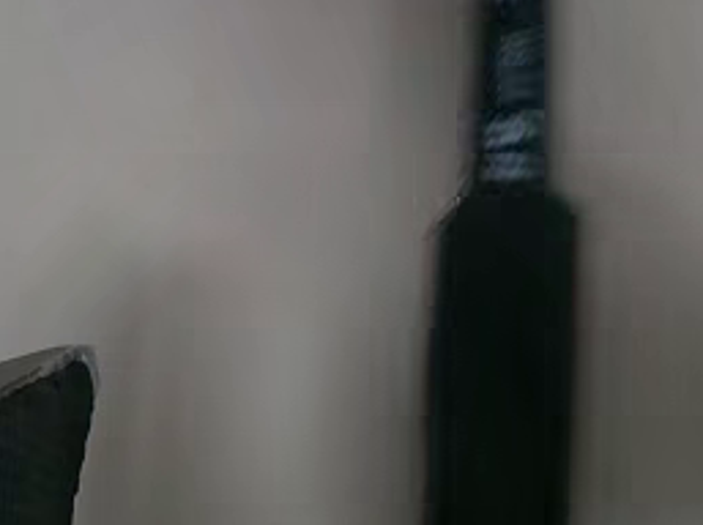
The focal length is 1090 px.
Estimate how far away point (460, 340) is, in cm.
10.7
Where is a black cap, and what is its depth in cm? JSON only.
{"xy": [493, 422], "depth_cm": 10.5}
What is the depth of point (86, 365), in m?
0.10
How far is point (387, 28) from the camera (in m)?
0.12
